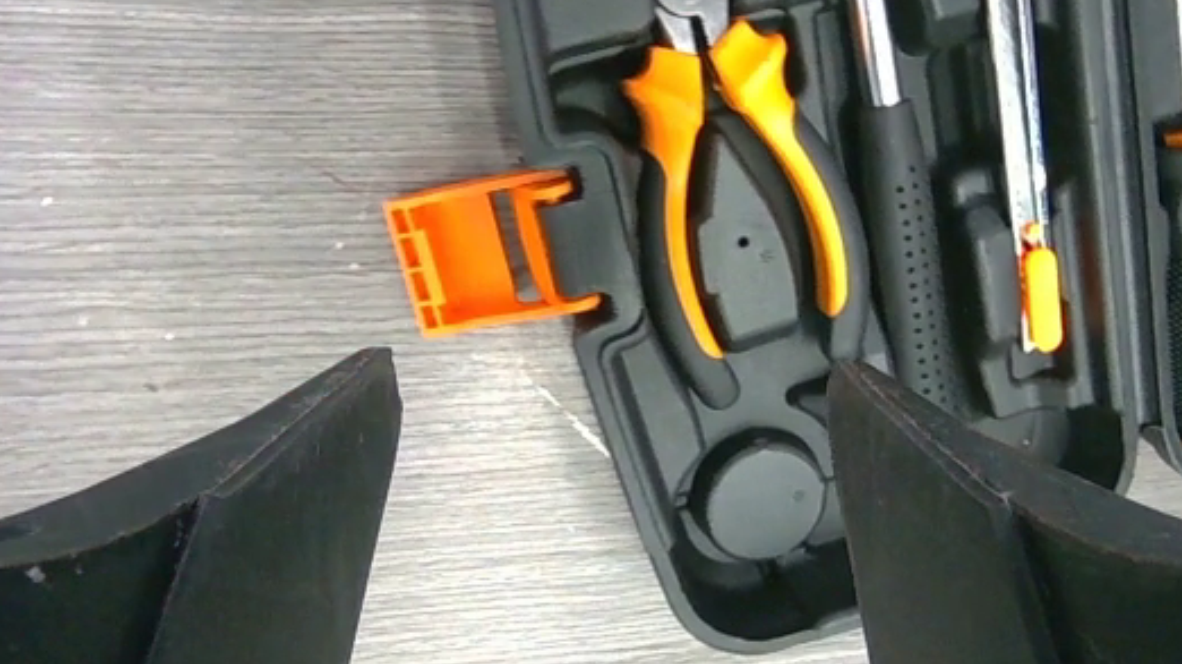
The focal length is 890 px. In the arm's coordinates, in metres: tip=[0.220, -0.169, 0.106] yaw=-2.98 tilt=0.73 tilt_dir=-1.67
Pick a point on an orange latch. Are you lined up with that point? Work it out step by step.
Orange latch: pixel (483, 252)
Spot straight below the gripper: (549, 294)
Gap right in the image ≈ -0.014 m
Gap up in the image ≈ 0.007 m
Image right, in the arm's axes = (cos(yaw), sin(yaw)) = (cos(-2.98), sin(-2.98)) = (-0.987, -0.161)
Image up, in the arm's axes = (-sin(yaw), cos(yaw)) = (0.161, -0.987)
Move = gap right × image right + gap up × image up = -0.014 × (-0.987, -0.161) + 0.007 × (0.161, -0.987) = (0.015, -0.005) m
New position = tip + move = (0.220, -0.169) + (0.015, -0.005) = (0.235, -0.174) m
Distance to move = √(0.015² + (-0.005)²) = 0.016 m
Lined up (within 0.02 m)? 0.016 < 0.02, so yes
